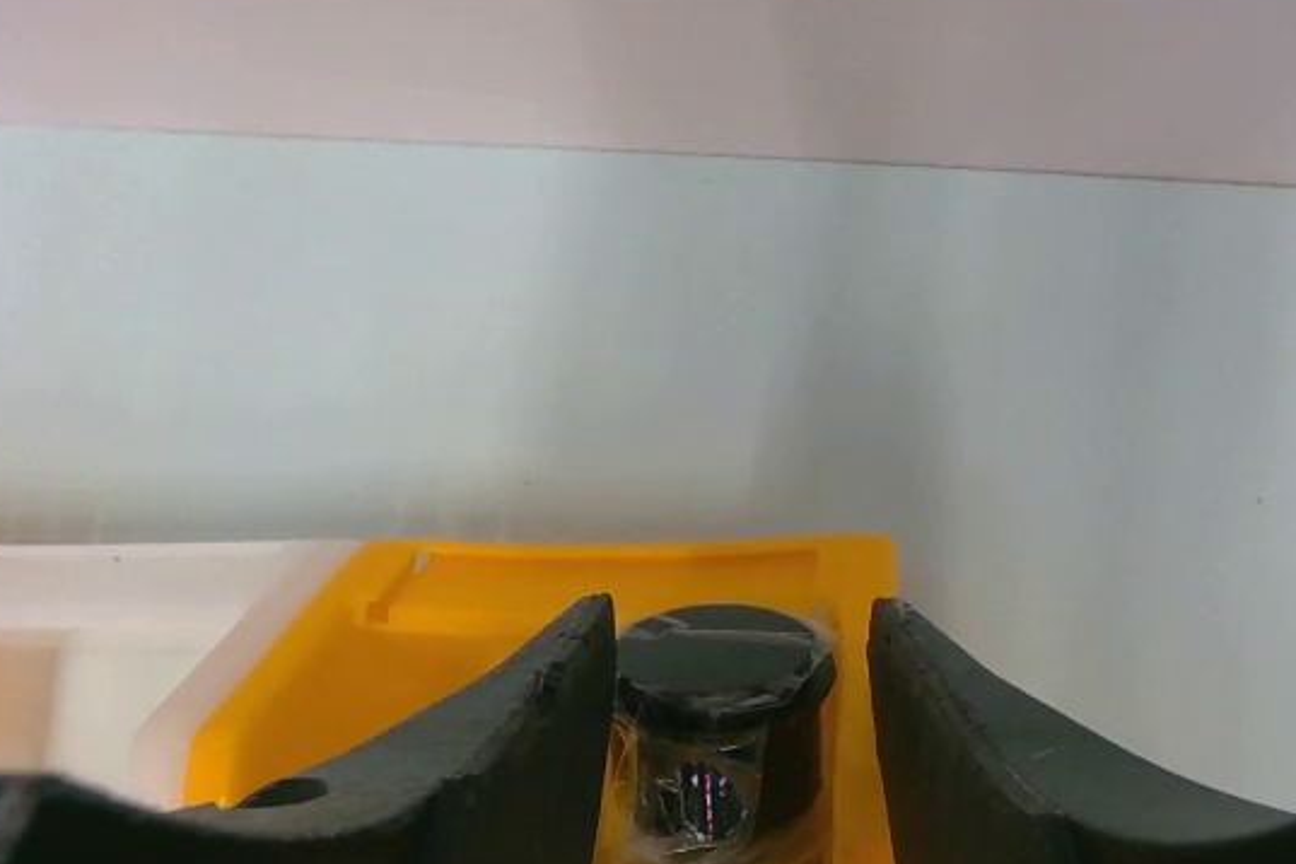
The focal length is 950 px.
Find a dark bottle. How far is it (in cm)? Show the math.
Location: (722, 684)
Endpoints: (623, 844), (826, 844)
Apparent size = 826 − 623 = 203 px
Real size ≈ 3.2 cm
Distance = focal length × real size / apparent size = 950 × 3.2 / 203 = 15.0 cm
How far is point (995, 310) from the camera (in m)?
0.227
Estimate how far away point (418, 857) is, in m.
0.065
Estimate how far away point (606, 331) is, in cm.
24.4
